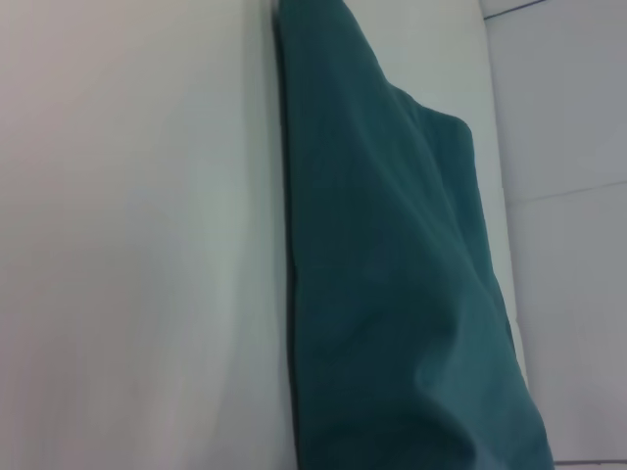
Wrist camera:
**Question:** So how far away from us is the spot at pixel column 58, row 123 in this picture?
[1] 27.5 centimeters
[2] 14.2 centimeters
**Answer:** [2] 14.2 centimeters

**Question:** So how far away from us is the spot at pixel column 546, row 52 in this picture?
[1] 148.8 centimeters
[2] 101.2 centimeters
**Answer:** [2] 101.2 centimeters

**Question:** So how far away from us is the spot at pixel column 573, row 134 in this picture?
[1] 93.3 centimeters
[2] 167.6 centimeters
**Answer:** [1] 93.3 centimeters

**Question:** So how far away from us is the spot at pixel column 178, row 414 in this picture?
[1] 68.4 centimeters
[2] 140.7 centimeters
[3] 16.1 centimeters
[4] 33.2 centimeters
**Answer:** [3] 16.1 centimeters

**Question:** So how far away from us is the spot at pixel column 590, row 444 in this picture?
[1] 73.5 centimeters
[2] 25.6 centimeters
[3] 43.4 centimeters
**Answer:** [1] 73.5 centimeters

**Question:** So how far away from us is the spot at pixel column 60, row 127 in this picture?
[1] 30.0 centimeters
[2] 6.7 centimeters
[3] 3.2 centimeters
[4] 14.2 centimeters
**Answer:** [4] 14.2 centimeters

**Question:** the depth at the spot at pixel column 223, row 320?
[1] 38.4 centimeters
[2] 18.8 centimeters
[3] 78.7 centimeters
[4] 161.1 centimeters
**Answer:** [2] 18.8 centimeters

